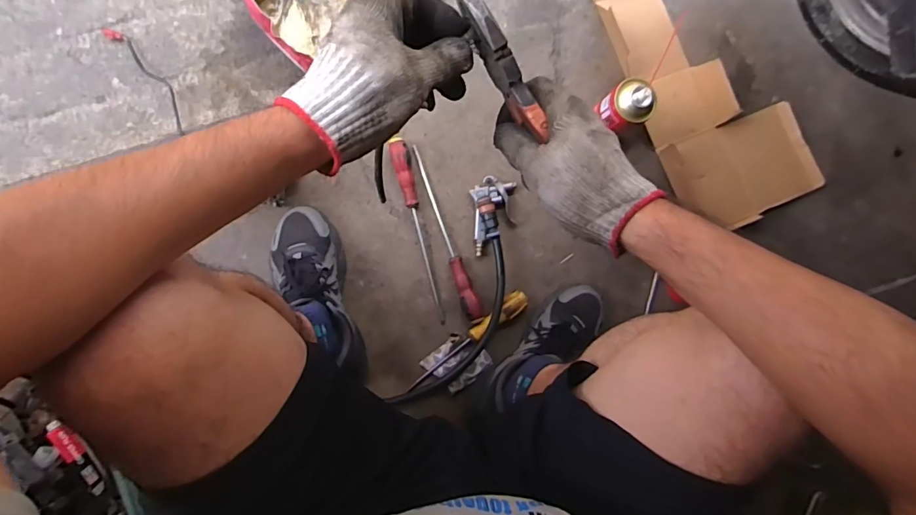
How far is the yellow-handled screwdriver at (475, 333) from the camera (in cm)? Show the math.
Opposite edges: (416, 381), (524, 293)
Real span across the view ≈ 22.9 cm
Apparent span = √((524 − 416)² + (381 − 293)²) = 139 px
Focal length ≈ 460 px
Depth = focal length × real span / apparent span = 460 × 22.9 / 139 = 75.8 cm
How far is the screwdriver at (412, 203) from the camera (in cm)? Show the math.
Opposite edges: (392, 137), (445, 323)
Real span across the view ≈ 31.9 cm
Apparent span = √((445 − 392)² + (323 − 137)²) = 193 px
Depth = focal length × real span / apparent span = 460 × 31.9 / 193 = 76.0 cm
